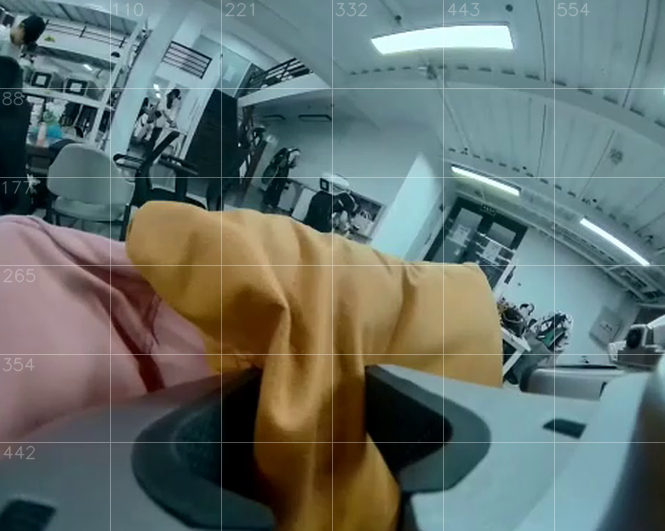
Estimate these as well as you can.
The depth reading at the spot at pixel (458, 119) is 2.57 m.
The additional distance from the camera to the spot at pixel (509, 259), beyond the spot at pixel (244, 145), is 2.95 m.
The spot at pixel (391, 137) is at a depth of 3.58 m.
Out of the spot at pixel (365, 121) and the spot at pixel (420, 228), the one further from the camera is the spot at pixel (420, 228).
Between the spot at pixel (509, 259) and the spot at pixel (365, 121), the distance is 4.27 m.
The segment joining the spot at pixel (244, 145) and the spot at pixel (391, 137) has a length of 3.26 m.
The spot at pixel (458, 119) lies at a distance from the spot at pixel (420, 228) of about 2.38 m.
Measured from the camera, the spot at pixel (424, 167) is 3.59 m away.
